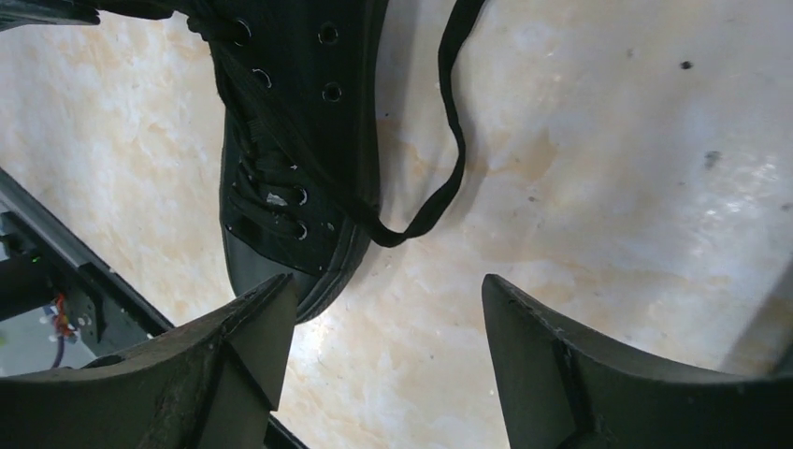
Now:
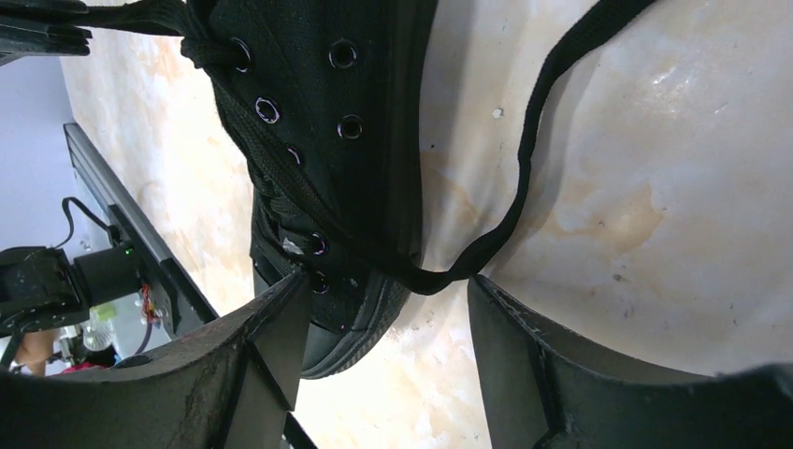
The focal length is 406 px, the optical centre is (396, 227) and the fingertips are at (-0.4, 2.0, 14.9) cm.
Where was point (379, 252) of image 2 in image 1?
[351, 200]
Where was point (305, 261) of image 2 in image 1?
[287, 212]
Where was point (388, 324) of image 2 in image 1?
[355, 267]
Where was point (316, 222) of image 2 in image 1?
[304, 170]
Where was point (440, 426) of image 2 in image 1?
[400, 356]
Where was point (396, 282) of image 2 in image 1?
[363, 230]
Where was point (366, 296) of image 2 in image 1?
[339, 238]
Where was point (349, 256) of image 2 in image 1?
[327, 202]
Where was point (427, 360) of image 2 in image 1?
[386, 299]
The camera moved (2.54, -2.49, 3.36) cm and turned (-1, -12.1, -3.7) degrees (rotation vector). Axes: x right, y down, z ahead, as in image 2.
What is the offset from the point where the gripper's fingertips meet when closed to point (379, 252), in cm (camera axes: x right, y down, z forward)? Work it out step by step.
Match in image 1: (351, 200)
Lens distortion: small
Without the rotation = (351, 200) rotated by (1, 12.1, 3.7) degrees = (439, 193)
Shift in x = 439 − 379 = 60 px
Pixels from centre = 439 − 396 = 43 px
Depth = (focal length × move right − pixels from centre × move ahead) / shift = (406 × 2.54 − 43 × 3.36) / 60 = (1031.24 − 144.48) / 60 = 886.76 / 60 = 14.8 cm
Right of the camera = (x − centre x) × depth / focal length = (379 − 396) × 14.8 / 406 = -0.6 cm
Down from the camera = (y − centre y) × depth / focal length = (252 − 227) × 14.8 / 406 = 0.9 cm
Offset = (right, down, depth) − fingertips = (-0.6, 0.9, 14.8) − (-0.4, 2.0, 14.9) = (-0.2, -1.1, -0.1) cm
Between the fingers? maybe
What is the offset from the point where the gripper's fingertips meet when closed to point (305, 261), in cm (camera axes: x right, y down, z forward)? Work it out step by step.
Match in image 1: (287, 212)
Lens distortion: small
Without the rotation = (287, 212) rotated by (1, 12.1, 3.7) degrees = (376, 201)
Shift in x = 376 − 305 = 71 px
Pixels from centre = 376 − 396 = -20 px
Depth = (focal length × move right − pixels from centre × move ahead) / shift = (406 × 2.54 − (-20) × 3.36) / 71 = (1031.24 − (-67.2)) / 71 = 1098.44 / 71 = 15.5 cm
Right of the camera = (x − centre x) × depth / focal length = (305 − 396) × 15.5 / 406 = -3.5 cm
Down from the camera = (y − centre y) × depth / focal length = (261 − 227) × 15.5 / 406 = 1.3 cm
Offset = (right, down, depth) − fingertips = (-3.5, 1.3, 15.5) − (-0.4, 2.0, 14.9) = (-3.1, -0.7, 0.6) cm
Between the fingers? maybe
